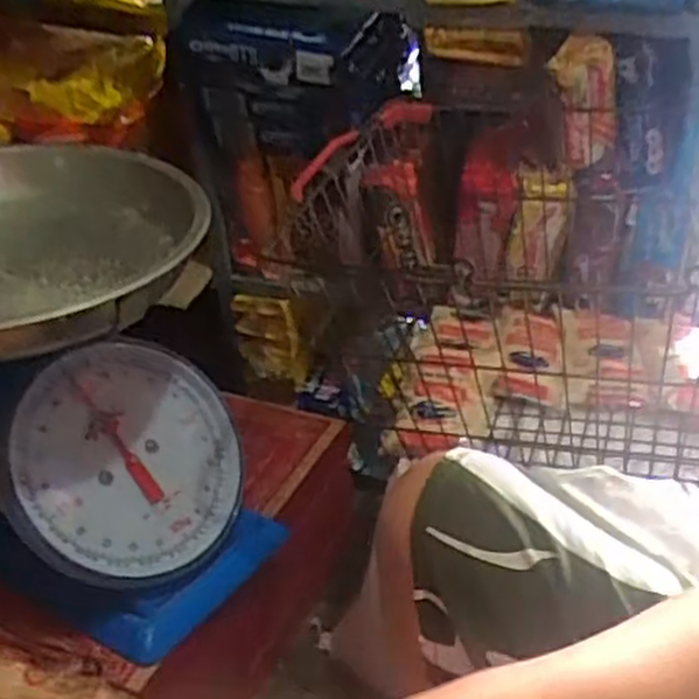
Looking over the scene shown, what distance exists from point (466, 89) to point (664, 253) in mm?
320

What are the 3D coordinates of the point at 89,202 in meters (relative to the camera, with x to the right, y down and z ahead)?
(-0.219, -0.121, 0.814)

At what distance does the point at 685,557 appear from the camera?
0.545m

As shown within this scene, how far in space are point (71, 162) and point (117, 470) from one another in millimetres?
264

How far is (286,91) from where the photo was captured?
0.888m

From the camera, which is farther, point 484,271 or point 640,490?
point 484,271

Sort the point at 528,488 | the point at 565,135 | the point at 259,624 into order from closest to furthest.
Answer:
the point at 528,488 → the point at 565,135 → the point at 259,624

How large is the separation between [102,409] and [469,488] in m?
0.405

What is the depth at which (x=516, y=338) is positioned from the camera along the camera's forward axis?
80.5cm

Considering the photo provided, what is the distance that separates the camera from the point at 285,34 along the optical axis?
34.22 inches

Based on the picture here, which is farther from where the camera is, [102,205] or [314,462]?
[314,462]

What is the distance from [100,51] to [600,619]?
80.2 centimetres

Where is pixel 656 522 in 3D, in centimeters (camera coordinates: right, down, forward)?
(22.1, 12.4, 58.7)

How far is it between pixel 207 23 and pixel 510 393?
44.5 cm

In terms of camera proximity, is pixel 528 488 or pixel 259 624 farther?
pixel 259 624

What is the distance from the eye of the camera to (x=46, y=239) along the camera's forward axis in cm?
82.5

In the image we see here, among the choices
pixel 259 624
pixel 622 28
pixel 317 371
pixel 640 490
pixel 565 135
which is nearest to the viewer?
pixel 640 490

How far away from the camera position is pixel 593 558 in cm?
44.7

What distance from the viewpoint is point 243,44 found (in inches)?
34.54

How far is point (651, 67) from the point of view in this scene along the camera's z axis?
79.6 cm

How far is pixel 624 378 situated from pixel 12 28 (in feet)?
2.322

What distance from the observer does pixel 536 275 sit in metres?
0.928

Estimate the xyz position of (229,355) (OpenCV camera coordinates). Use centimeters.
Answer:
(-14.1, 1.2, 109.7)
